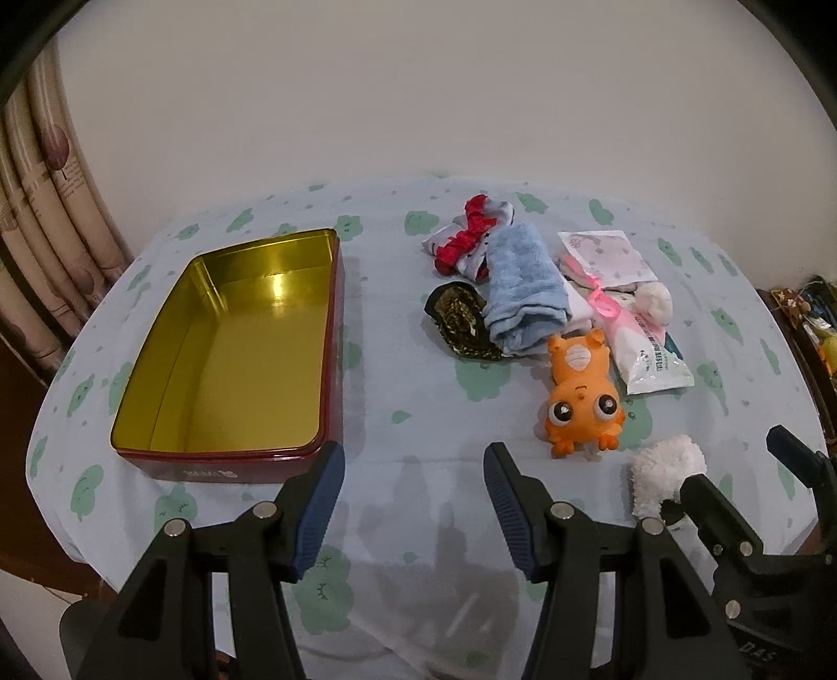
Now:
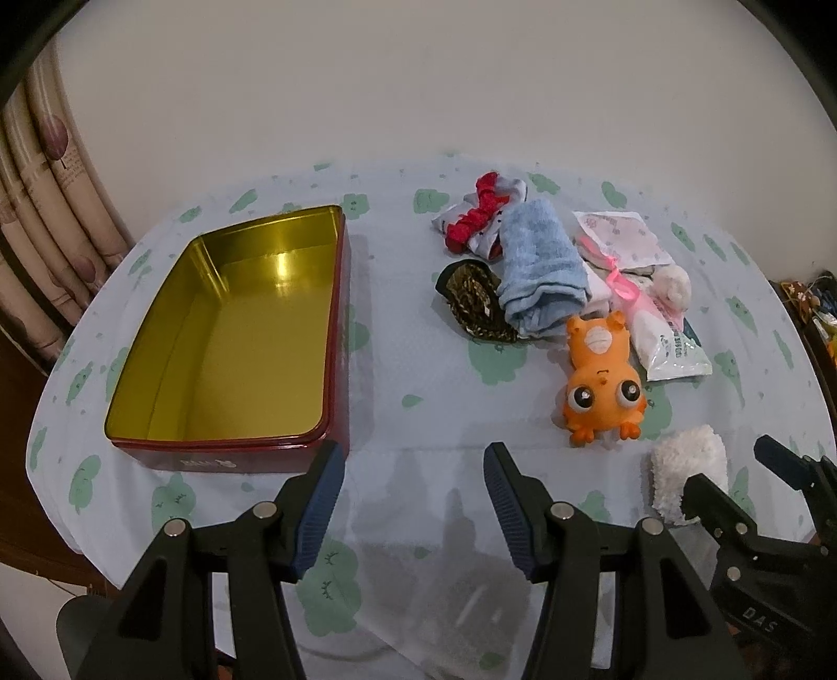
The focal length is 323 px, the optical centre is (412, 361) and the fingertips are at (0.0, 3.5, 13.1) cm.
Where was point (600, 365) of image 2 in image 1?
[578, 381]
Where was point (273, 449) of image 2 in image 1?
[272, 461]
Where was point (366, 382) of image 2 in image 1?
[359, 399]
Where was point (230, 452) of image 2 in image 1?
[231, 463]
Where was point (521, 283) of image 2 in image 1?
[505, 305]
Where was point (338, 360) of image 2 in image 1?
[333, 378]
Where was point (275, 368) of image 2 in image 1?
[273, 384]
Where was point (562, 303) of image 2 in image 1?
[543, 323]
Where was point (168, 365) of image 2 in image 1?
[170, 380]
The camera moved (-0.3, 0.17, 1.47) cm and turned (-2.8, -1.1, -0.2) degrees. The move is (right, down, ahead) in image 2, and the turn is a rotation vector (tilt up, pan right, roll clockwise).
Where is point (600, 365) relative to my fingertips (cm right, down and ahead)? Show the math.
Same point in image 1: (578, 381)
Lens distortion: too large to triangulate
Depth: about 17.7 cm
Right of the camera: about 11.7 cm
Down from the camera: about 0.2 cm
Offset = (right, down, depth) - fingertips = (11.7, 0.2, 17.7) - (0.0, 3.5, 13.1) = (11.7, -3.3, 4.6) cm
If I closed now, would that point be between the fingertips? no
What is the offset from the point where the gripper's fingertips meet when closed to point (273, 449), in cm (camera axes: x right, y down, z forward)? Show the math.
Same point in image 1: (272, 461)
Lens distortion: too large to triangulate
Depth: about 14.9 cm
Right of the camera: about -7.1 cm
Down from the camera: about 4.5 cm
Offset = (right, down, depth) - fingertips = (-7.1, 4.5, 14.9) - (0.0, 3.5, 13.1) = (-7.1, 1.0, 1.8) cm
If I closed now, would that point be between the fingertips? no
